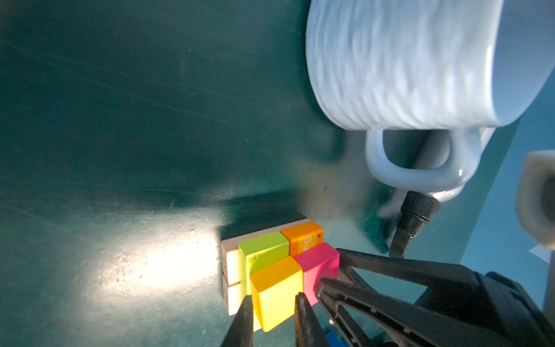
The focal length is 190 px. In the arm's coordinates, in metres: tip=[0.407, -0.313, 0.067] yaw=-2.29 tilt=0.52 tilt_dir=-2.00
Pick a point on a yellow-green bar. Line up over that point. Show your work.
Yellow-green bar: pixel (262, 246)
Going straight down, the gripper lands at: (249, 269)
Gap right in the picture ≈ 0.011 m
Gap up in the picture ≈ 0.010 m
Picture right, in the arm's axes = (cos(yaw), sin(yaw)) = (cos(-2.29), sin(-2.29)) = (-0.659, -0.752)
Picture up, in the arm's axes = (-sin(yaw), cos(yaw)) = (0.752, -0.659)
Move = gap right × picture right + gap up × picture up = 0.011 × (-0.659, -0.752) + 0.010 × (0.752, -0.659) = (0.000, -0.015) m
Target = tip + move = (0.407, -0.313) + (0.000, -0.015) = (0.407, -0.328) m
Distance to move = √(0.000² + (-0.015)²) = 0.015 m
Lined up before moving (within 0.02 m)? 0.015 < 0.02, so yes
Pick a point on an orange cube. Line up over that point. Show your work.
Orange cube: pixel (303, 238)
Going straight down, the gripper lands at: (249, 269)
Gap right in the picture ≈ 0.040 m
Gap up in the picture ≈ 0.009 m
Picture right, in the arm's axes = (cos(yaw), sin(yaw)) = (cos(-2.29), sin(-2.29)) = (-0.659, -0.752)
Picture up, in the arm's axes = (-sin(yaw), cos(yaw)) = (0.752, -0.659)
Move = gap right × picture right + gap up × picture up = 0.040 × (-0.659, -0.752) + 0.009 × (0.752, -0.659) = (-0.020, -0.036) m
Target = tip + move = (0.407, -0.313) + (-0.020, -0.036) = (0.387, -0.349) m
Distance to move = √((-0.020)² + (-0.036)²) = 0.041 m
Lined up before moving (within 0.02 m)? 0.041 ≥ 0.02, so no
